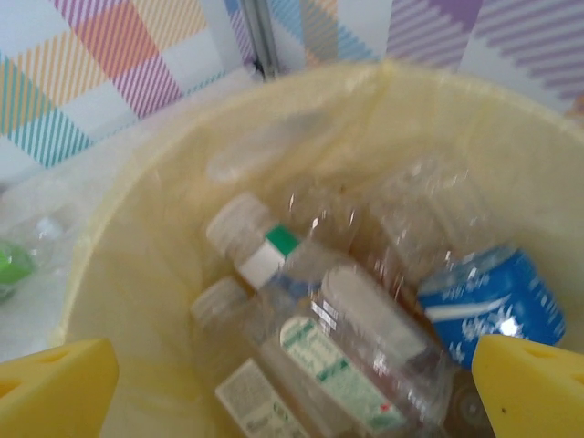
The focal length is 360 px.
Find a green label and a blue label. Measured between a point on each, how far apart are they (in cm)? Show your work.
Green label: at (317, 355), depth ≈ 19.6 cm
Blue label: at (505, 300), depth ≈ 17.7 cm
Gap in the image plane ≈ 9.9 cm
Depth gap = 19.6 - 17.7 = 1.9 cm
Total distance = √(gap in the image plane² + depth gap²) = √(9.9² + 1.9²) = 10.1 cm
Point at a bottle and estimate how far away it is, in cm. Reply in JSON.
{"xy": [333, 321], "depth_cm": 19.5}
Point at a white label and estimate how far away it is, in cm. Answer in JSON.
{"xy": [353, 296], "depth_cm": 20.2}
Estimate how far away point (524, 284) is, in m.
0.180
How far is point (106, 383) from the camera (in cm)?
8.9
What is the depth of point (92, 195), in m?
0.558
